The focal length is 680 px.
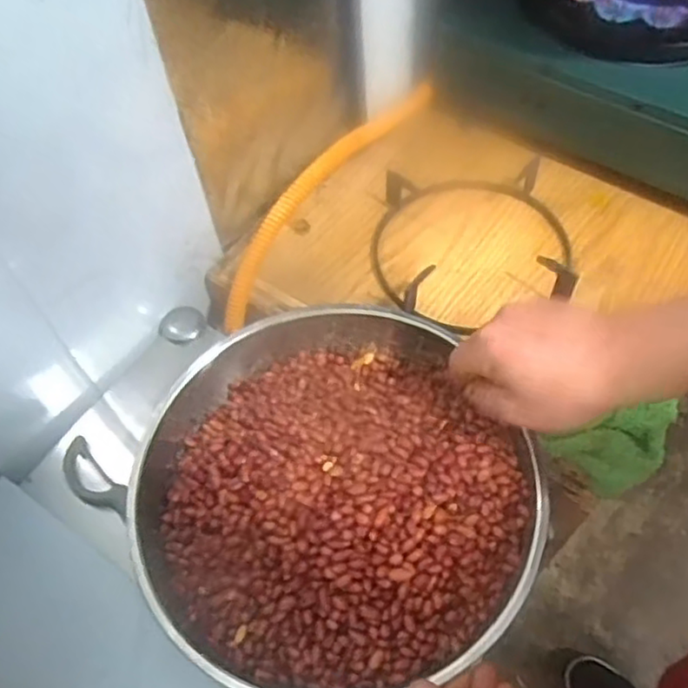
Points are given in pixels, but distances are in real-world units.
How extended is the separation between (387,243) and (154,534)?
1.142 feet

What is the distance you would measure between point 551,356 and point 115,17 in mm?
348

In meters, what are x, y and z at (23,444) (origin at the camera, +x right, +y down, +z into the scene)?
(-0.266, 0.083, 0.564)

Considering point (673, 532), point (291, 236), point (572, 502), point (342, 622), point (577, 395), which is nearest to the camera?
point (577, 395)

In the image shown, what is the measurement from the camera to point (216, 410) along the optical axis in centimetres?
54.7

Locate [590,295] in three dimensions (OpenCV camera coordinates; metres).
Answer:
(0.230, -0.045, 0.632)

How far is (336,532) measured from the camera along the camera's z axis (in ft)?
1.441

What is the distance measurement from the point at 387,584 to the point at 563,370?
17.3cm

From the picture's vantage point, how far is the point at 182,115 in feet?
1.737

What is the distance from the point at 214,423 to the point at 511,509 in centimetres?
23.0

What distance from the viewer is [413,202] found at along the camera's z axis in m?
0.696

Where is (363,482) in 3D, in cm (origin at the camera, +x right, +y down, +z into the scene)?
(1.3, 9.5, 46.5)

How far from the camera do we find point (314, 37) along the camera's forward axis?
25.21 inches

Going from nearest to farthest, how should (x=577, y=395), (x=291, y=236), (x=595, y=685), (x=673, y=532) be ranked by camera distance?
1. (x=577, y=395)
2. (x=291, y=236)
3. (x=595, y=685)
4. (x=673, y=532)

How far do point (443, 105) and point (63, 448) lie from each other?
1.664 feet

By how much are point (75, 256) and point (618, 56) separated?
52.0 cm

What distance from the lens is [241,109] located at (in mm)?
658

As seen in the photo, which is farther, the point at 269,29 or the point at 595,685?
the point at 595,685

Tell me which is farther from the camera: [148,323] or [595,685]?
[595,685]

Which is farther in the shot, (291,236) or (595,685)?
(595,685)

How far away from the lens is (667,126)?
1.993ft

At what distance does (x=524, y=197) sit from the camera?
680mm

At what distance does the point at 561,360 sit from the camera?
1.281 ft
